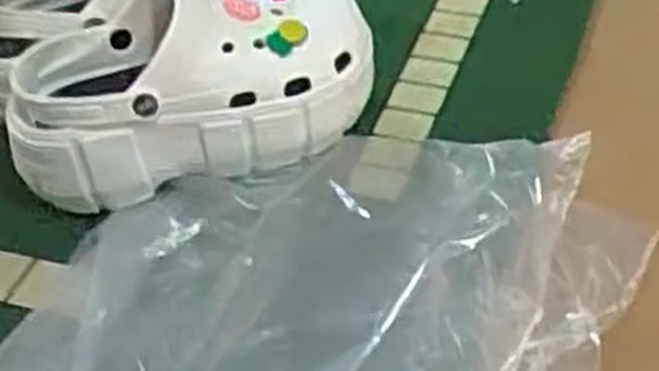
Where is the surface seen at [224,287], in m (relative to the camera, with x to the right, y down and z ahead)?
(-0.061, 0.060, 0.598)

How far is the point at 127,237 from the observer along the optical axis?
0.653 metres

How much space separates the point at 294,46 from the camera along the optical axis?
26.21 inches

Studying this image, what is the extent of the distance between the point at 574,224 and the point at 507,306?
0.309 ft

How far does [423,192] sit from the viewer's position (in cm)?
66.0

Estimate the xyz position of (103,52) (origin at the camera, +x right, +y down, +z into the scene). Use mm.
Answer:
(-146, -86, 677)

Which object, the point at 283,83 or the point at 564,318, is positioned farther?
the point at 283,83

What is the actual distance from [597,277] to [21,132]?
0.366m

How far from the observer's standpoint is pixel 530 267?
599 millimetres

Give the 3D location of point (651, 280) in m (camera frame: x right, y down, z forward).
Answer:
(0.194, 0.057, 0.610)

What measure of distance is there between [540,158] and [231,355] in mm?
214

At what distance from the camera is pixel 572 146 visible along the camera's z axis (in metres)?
0.609

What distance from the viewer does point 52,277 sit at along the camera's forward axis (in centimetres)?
63.6

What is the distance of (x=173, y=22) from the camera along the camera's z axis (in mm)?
648

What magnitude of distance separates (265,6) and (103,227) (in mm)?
179

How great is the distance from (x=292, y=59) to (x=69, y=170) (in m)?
0.156

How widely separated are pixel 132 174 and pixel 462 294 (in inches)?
8.98

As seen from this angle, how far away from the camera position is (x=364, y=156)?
0.688 meters

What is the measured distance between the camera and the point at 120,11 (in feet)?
2.234

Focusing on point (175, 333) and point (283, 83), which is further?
point (283, 83)
